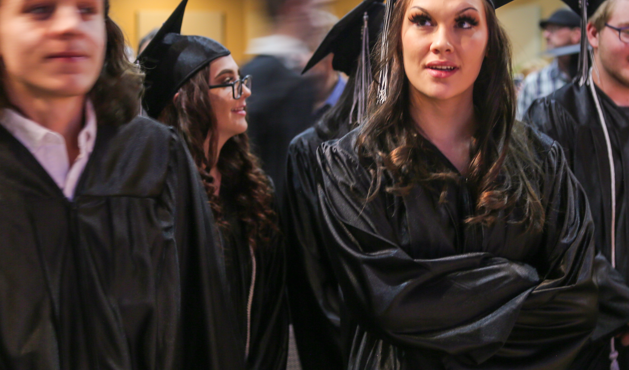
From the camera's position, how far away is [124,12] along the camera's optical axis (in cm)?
933

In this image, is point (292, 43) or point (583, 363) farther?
point (292, 43)

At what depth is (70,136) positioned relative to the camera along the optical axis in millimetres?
1679

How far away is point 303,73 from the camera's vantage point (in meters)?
3.46

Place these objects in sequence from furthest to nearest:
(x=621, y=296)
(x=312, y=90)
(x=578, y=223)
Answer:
1. (x=312, y=90)
2. (x=621, y=296)
3. (x=578, y=223)

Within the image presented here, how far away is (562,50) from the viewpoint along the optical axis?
4.99 meters

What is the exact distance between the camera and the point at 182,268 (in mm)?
1716

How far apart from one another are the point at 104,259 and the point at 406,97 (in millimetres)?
776

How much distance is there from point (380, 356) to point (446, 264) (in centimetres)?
27

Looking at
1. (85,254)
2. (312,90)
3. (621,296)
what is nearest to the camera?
(85,254)

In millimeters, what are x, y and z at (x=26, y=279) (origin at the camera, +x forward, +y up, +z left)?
(1554, -161, 490)

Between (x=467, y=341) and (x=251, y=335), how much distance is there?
3.86 ft

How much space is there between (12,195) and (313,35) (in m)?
2.40

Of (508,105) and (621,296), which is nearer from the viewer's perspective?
(508,105)

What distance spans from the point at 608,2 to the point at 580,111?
43 centimetres

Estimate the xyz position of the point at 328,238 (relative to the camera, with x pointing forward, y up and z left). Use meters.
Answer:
(1.93, -0.12, -0.03)

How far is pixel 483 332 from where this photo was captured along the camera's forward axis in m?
1.72

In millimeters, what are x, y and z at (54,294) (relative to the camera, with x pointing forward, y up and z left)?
(1565, -187, 445)

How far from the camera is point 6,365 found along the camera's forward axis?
5.06 ft

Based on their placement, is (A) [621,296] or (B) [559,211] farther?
(A) [621,296]

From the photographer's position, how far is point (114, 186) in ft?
5.34

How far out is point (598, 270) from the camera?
2.60 metres

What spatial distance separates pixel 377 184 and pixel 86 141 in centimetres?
59
